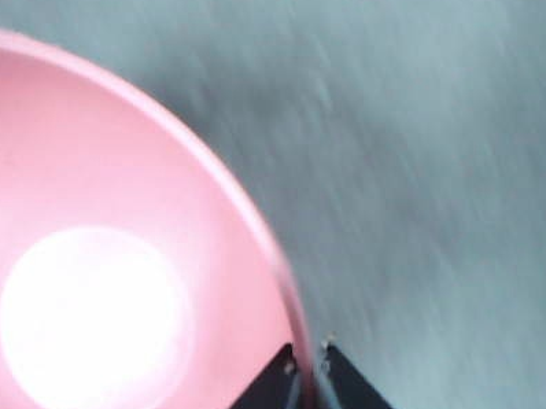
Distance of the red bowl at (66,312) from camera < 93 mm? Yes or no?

no

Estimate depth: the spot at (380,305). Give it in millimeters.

around 249 mm

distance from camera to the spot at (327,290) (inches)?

around 9.9 in

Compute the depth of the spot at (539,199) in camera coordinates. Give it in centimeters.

around 25.1 cm

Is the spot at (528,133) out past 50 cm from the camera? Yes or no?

no

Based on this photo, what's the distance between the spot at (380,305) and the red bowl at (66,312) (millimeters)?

around 123 mm

